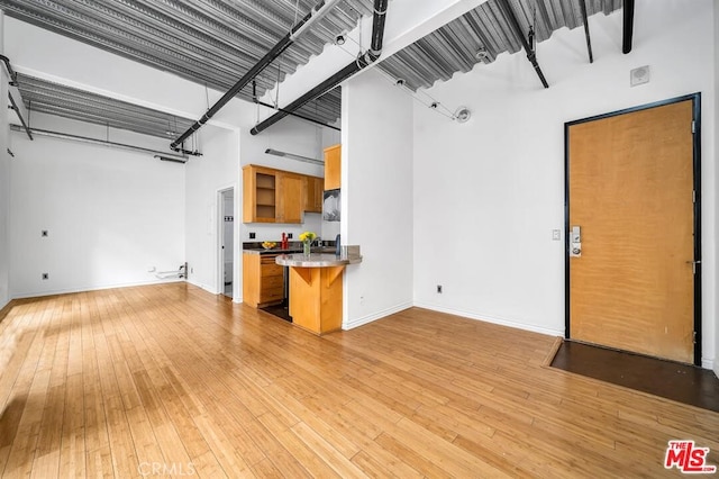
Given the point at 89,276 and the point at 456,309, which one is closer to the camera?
the point at 456,309

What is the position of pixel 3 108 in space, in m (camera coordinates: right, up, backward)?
(-4.25, 1.57, -3.15)

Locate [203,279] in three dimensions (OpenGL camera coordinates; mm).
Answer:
(-3657, -937, -6199)

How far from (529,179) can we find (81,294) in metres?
8.63

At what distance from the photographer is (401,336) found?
335 cm

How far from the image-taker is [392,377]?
7.90 feet

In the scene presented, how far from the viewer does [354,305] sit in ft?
12.2

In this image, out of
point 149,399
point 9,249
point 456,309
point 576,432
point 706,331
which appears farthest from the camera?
point 9,249

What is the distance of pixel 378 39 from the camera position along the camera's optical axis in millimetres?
2537

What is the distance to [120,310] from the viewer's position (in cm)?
445

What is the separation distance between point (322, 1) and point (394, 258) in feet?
10.8

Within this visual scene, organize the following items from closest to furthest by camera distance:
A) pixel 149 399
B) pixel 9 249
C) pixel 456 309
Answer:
pixel 149 399, pixel 456 309, pixel 9 249

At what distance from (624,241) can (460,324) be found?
2.08 m

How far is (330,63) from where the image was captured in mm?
3430

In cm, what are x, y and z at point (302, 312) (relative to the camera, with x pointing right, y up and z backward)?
(-80, -102, -370)

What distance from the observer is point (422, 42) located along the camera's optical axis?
11.2 feet

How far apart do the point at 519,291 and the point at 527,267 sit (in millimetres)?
354

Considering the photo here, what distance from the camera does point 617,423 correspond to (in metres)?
1.80

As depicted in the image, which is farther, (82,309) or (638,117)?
(82,309)

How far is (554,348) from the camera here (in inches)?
116

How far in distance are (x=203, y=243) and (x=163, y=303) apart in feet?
5.41

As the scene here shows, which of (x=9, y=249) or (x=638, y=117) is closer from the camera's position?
(x=638, y=117)

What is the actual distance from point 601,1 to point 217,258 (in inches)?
272
